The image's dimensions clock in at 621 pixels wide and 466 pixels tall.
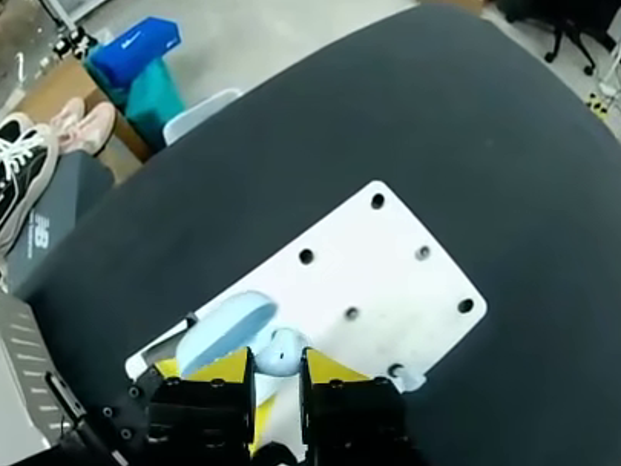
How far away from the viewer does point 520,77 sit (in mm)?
345

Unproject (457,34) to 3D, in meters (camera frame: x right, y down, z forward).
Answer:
(0.225, -0.288, 0.376)

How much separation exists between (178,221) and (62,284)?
17.0cm

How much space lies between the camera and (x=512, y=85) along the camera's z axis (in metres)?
0.34

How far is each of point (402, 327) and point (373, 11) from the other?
6.035 ft

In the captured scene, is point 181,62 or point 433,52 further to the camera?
point 181,62

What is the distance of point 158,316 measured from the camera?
0.896 feet

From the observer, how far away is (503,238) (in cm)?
27.7

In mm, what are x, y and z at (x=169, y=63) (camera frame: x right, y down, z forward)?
(-748, -929, 1465)

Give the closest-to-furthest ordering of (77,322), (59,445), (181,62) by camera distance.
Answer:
(59,445) < (77,322) < (181,62)

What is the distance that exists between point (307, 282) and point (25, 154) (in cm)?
59.3

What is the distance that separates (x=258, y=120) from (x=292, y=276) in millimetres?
179

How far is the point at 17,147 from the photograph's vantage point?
16.48 inches

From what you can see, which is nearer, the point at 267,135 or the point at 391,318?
the point at 391,318

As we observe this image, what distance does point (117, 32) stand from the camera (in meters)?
1.68

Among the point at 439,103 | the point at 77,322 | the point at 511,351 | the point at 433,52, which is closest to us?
the point at 511,351

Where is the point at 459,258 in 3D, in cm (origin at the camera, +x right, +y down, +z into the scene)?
(13.7, 2.3, 27.4)

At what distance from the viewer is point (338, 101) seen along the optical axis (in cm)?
34.0

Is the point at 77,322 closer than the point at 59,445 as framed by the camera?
No

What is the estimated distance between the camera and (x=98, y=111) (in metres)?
0.62

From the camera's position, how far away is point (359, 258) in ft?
0.89

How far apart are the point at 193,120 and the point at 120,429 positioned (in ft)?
3.62

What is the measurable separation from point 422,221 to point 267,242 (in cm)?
14.4
